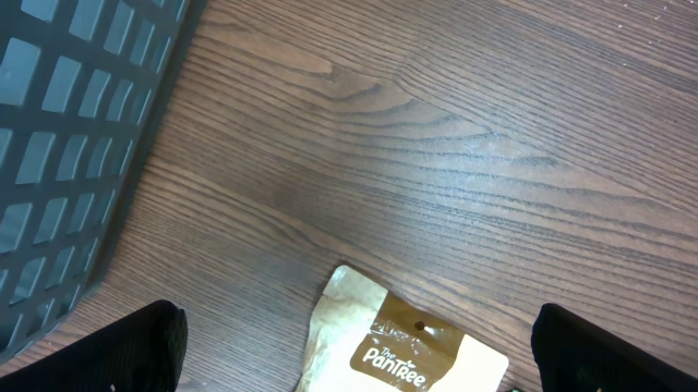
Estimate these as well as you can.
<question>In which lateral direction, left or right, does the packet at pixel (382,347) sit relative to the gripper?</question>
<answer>Right, no doubt.</answer>
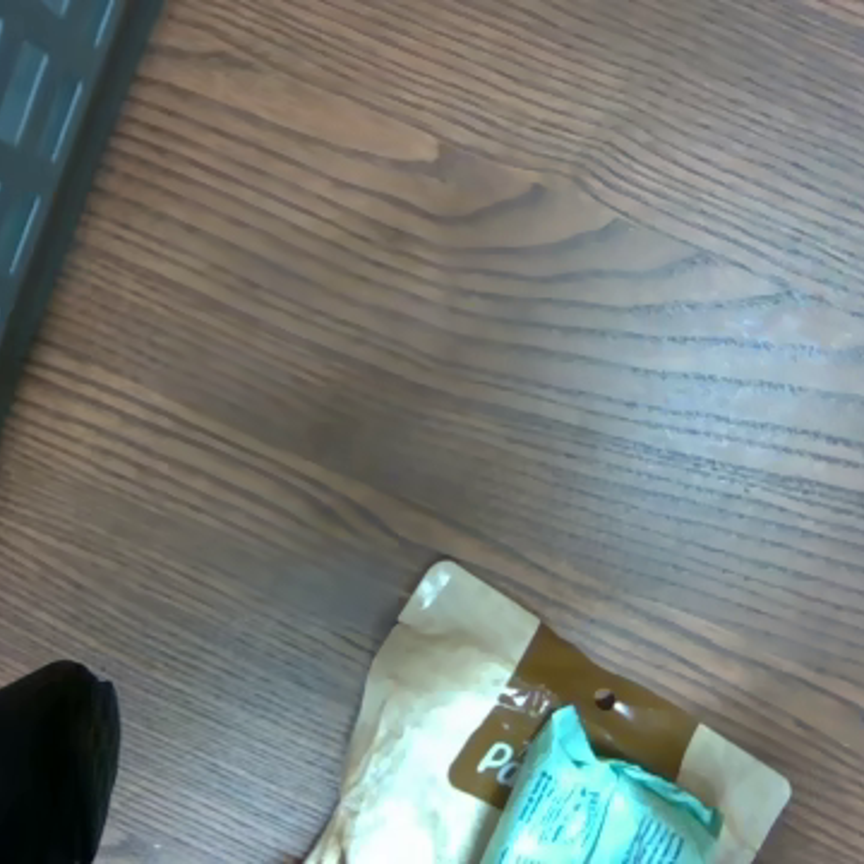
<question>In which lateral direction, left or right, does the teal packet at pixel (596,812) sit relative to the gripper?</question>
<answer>Right, no doubt.</answer>
